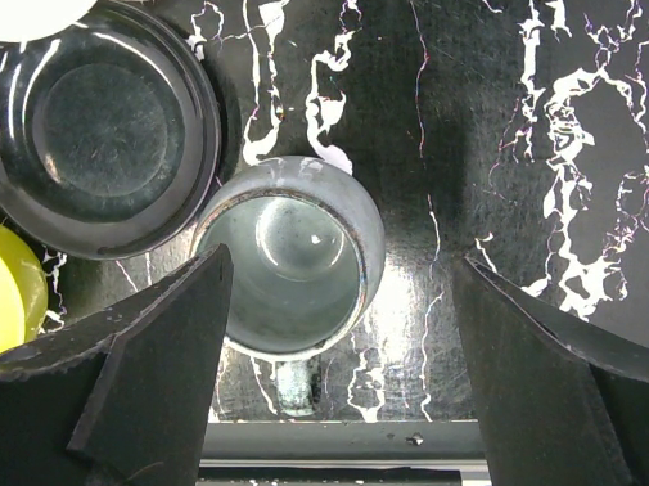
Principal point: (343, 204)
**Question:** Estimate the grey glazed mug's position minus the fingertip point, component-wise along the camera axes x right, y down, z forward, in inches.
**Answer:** -0.9, -0.3, 6.1

